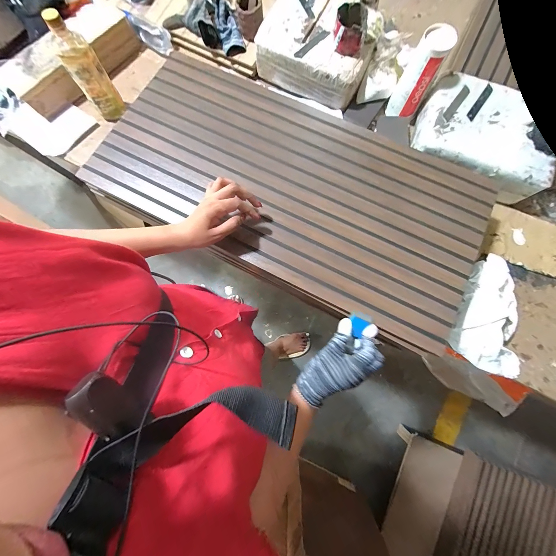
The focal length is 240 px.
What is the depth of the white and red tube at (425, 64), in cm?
54.9
